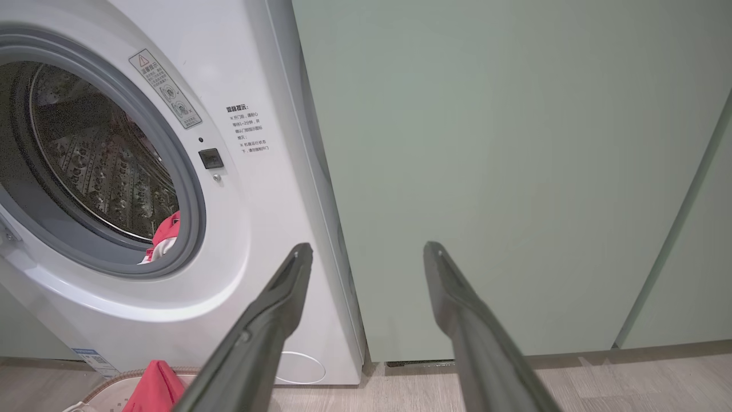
Q: Compute the depth of point (113,298) in camera coordinates. (Unit: centimeters) Round it. Don't use digits.
A: fifty centimetres
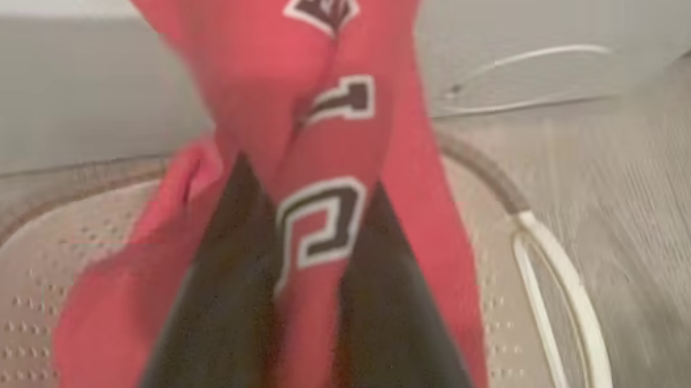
Q: Compute the depth of point (687,311) in camera coordinates. (Unit: centimeters) Round it. Don't use digits.
A: fifty-six centimetres
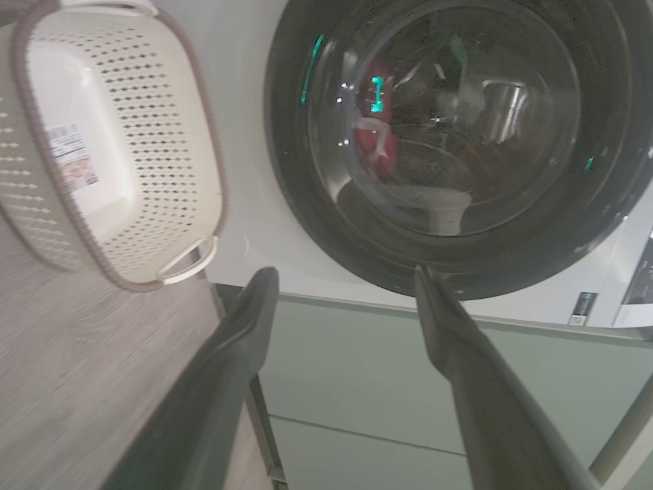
Q: Compute the depth of point (591,412) in camera coordinates. (Unit: centimeters) Round it. Don't use digits.
A: sixty-one centimetres
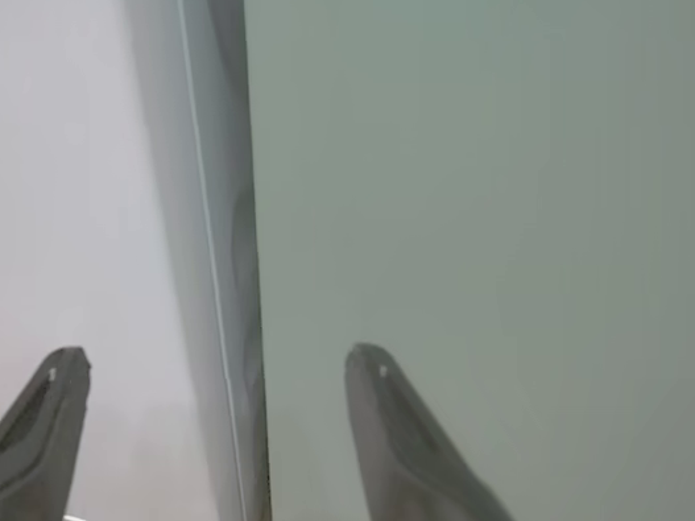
Q: Compute the depth of point (691,234) in camera coordinates. (Unit: centimeters) Round it. Don't use digits.
A: twenty-seven centimetres
